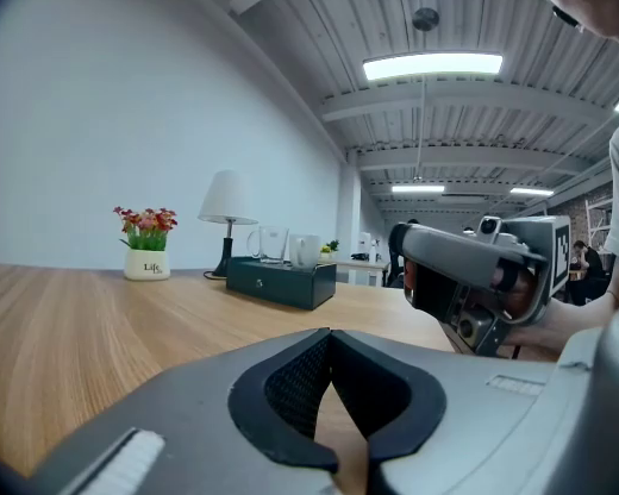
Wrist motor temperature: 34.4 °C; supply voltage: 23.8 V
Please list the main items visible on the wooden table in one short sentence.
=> On the table are a potted plant with red flowers, a lamp, and a dark box with a glass mug and a white mug on it.
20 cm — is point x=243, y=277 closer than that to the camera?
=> No.
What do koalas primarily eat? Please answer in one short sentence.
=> Koalas primarily eat eucalyptus leaves.
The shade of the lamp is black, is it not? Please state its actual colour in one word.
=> White
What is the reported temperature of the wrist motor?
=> It is 34.4 °C.
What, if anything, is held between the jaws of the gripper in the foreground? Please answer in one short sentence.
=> The gripper in the foreground is not holding anything.
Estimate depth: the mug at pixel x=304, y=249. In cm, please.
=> 39.4 cm.
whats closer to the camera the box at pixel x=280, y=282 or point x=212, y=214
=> The box at pixel x=280, y=282.
